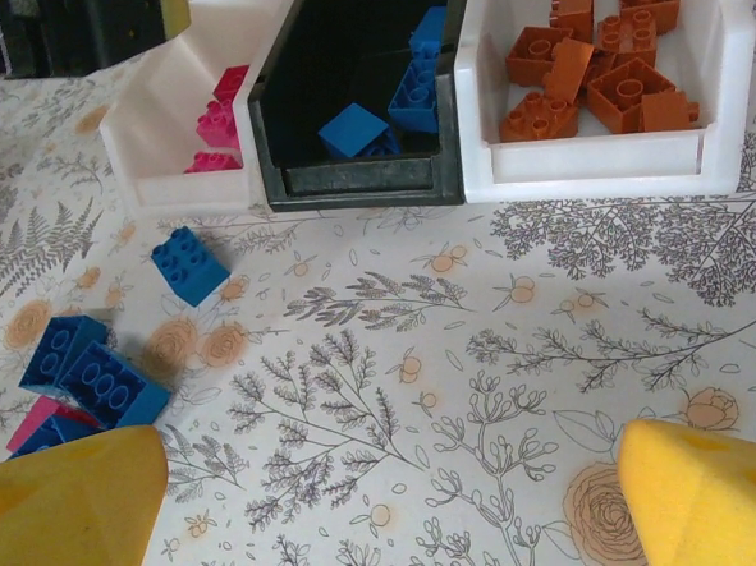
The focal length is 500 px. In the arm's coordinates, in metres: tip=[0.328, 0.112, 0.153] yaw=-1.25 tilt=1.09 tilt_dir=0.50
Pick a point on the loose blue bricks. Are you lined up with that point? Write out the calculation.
Loose blue bricks: pixel (192, 263)
Going straight down, the gripper lands at: (507, 535)
Offset right in the picture ~ -0.167 m
Offset up in the picture ~ 0.158 m
Picture right, in the arm's axes = (cos(yaw), sin(yaw)) = (cos(-1.25), sin(-1.25)) = (0.315, -0.949)
Picture up, in the arm's axes = (-sin(yaw), cos(yaw)) = (0.949, 0.315)
Move = offset right * picture right + offset up * picture up = -0.167 * (0.315, -0.949) + 0.158 * (0.949, 0.315) = (0.097, 0.208) m
New position = tip + move = (0.328, 0.112) + (0.097, 0.208) = (0.425, 0.320) m
Length of the move = sqrt(0.097**2 + 0.208**2) = 0.230 m
Lined up (within 0.02 m)? 0.230 >= 0.02, so no
